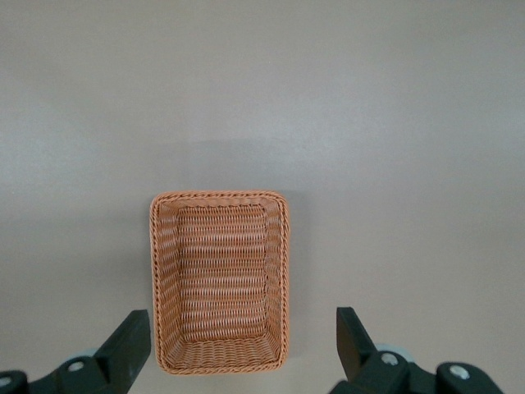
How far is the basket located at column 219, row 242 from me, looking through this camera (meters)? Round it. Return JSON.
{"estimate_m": 0.62}
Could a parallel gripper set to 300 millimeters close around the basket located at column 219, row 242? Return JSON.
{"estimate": true}
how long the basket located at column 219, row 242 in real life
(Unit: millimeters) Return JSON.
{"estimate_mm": 340}
